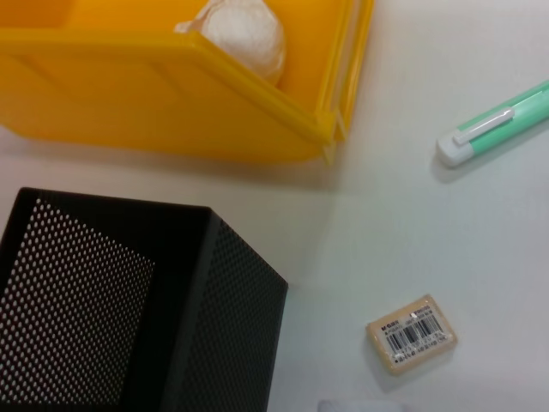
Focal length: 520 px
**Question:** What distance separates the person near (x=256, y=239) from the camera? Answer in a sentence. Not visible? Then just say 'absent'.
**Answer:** absent

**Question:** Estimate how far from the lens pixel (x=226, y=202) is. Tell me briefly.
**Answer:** 286 mm from the camera.

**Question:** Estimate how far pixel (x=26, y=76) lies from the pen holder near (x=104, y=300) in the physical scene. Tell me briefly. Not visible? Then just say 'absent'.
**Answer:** 105 mm

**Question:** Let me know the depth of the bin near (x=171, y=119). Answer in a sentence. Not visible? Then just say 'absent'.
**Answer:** The camera is 247 mm from the bin near (x=171, y=119).

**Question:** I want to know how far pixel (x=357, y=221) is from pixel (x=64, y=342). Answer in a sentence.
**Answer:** I'd say 144 mm.

